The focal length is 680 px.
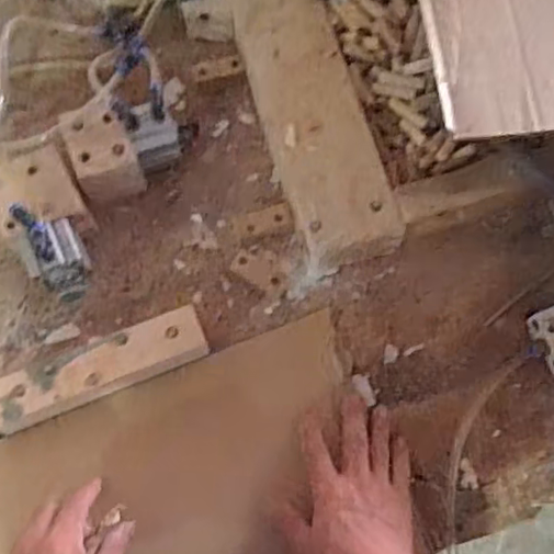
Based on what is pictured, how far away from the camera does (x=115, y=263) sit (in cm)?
72.6

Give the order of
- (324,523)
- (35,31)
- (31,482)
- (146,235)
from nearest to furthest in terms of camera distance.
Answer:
(324,523) < (31,482) < (146,235) < (35,31)

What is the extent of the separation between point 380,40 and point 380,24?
1.8 centimetres

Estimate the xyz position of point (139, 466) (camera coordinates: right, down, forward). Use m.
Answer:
(-0.134, 0.188, 0.661)

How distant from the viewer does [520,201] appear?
2.349 feet

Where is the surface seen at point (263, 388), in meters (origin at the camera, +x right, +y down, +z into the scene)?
(-0.012, 0.113, 0.673)

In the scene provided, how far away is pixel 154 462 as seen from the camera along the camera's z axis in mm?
662

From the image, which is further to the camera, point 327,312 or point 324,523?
point 327,312

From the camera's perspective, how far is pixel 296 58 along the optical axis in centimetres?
74.1

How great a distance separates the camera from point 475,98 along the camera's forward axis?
0.595 m

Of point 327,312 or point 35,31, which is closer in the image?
point 327,312

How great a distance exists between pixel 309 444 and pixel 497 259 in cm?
28.7

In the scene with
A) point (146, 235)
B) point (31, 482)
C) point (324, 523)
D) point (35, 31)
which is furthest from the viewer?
point (35, 31)

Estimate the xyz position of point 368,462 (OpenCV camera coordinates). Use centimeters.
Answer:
(8.5, 17.3, 62.0)

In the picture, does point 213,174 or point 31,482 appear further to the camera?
point 213,174

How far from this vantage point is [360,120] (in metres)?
0.715

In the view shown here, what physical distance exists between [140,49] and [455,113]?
13.24 inches

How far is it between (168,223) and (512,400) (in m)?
0.411

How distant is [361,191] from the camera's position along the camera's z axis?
2.280 ft

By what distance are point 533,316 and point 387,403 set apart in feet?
0.594

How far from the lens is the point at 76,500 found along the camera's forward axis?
1.937 ft

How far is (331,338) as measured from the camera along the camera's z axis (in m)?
0.699

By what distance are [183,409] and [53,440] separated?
5.15 inches
